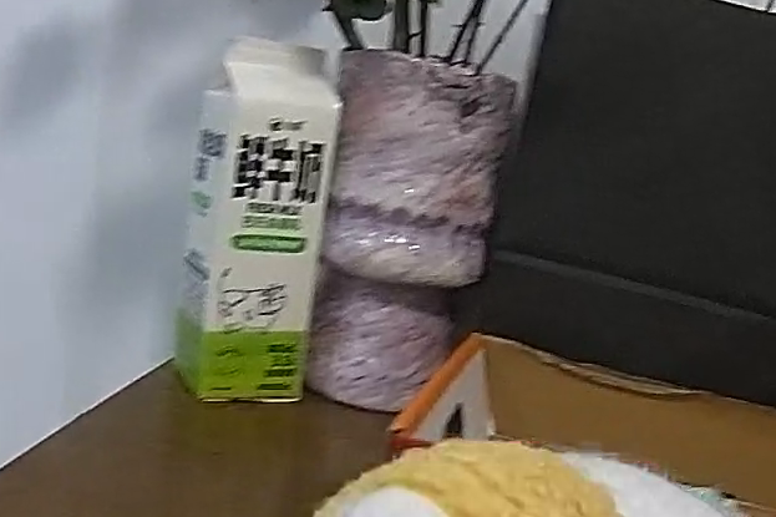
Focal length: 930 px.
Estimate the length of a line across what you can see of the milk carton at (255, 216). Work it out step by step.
True span ~ 23.3 cm
Opposite edges: (230, 398), (279, 44)
Apparent span = sqrt((279 - 230)**2 + (398 - 44)**2) = 357 px
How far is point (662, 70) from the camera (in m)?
0.57
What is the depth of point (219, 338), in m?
0.58
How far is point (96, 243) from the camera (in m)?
0.74
